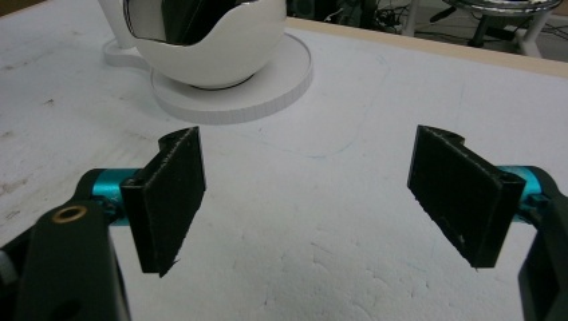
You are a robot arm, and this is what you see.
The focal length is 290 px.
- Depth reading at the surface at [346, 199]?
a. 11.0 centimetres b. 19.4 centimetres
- b
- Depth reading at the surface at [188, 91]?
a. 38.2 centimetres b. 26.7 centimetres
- b
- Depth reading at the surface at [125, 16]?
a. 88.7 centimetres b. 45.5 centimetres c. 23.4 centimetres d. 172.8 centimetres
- c
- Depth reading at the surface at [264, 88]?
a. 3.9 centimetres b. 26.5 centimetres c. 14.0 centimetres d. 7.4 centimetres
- b
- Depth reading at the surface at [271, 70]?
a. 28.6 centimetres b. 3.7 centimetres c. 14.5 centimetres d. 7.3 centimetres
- a
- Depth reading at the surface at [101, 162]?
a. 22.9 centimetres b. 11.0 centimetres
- a
